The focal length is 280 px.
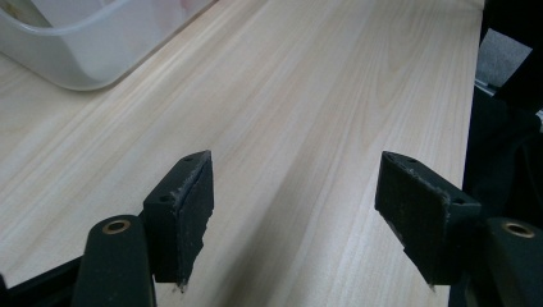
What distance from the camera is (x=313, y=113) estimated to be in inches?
7.39

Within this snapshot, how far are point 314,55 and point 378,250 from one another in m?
0.14

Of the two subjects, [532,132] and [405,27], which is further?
[532,132]

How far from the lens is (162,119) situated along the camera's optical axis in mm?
165

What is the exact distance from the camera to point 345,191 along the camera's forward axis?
0.542 feet

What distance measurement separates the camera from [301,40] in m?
0.22

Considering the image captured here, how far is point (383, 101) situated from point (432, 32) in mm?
114

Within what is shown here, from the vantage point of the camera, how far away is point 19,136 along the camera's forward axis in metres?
0.14

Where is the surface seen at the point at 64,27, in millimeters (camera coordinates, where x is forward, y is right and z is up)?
(116, -87, 53)

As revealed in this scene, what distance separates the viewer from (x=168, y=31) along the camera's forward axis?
18.5cm

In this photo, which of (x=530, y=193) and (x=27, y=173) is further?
(x=530, y=193)

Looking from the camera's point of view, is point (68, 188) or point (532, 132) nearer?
point (68, 188)

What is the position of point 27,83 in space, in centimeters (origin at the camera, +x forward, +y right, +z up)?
(15.9, -14.0, 4.0)

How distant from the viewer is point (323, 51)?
21.8 centimetres

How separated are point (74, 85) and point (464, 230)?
18.3 cm

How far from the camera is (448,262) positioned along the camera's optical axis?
2.71 inches

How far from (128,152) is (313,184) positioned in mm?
105

